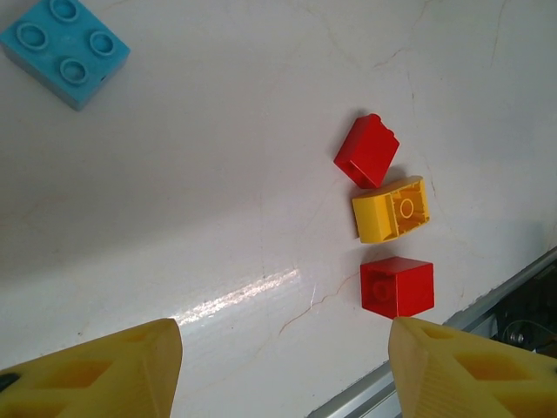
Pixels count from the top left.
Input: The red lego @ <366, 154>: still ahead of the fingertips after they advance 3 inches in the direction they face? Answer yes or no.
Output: yes
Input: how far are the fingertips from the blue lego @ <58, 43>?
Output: 5.3 inches
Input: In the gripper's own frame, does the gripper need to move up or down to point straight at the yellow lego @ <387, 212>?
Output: down
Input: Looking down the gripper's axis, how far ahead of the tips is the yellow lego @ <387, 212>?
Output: 5.3 inches
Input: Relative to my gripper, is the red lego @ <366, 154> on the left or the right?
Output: right
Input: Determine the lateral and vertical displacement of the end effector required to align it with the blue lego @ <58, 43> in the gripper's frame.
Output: 3.4 inches left / 2.9 inches up
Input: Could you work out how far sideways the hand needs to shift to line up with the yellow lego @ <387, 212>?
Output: 2.7 inches right
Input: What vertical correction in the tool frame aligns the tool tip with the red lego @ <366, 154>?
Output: 0.3 inches up
